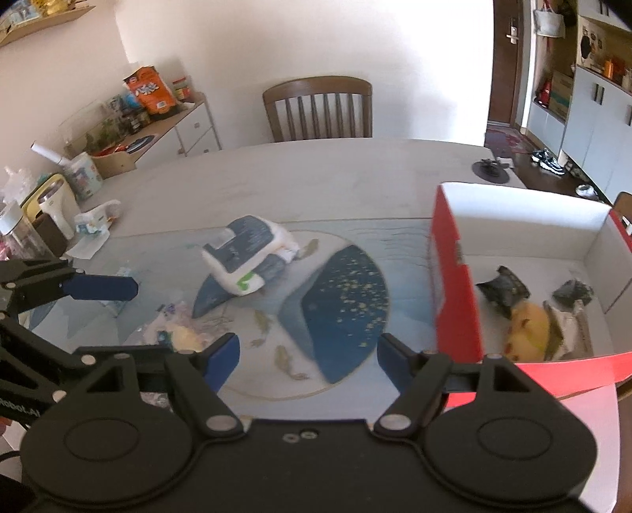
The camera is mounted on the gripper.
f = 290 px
Can you measure the box at (454, 284) to the phone stand at (489, 169)? Roughly is fine.
Answer: approximately 0.41 m
When you look at this picture and think about how far things are from the camera, which would you say is nearer, the yellow toy at (527, 333) or the phone stand at (489, 169)?
Answer: the yellow toy
Which sits in front relative to the camera, point (527, 319) or the side counter at (158, 125)?
Answer: point (527, 319)
Check: the box at (454, 284) nearer than 0.1 m to camera? Return a boolean.
Answer: false
Which of point (529, 273) and point (433, 456) is the camera farther from?
Answer: point (529, 273)
what's the gap in depth from point (220, 255) to point (215, 160)
Roughly is fine.
Answer: approximately 0.32 m
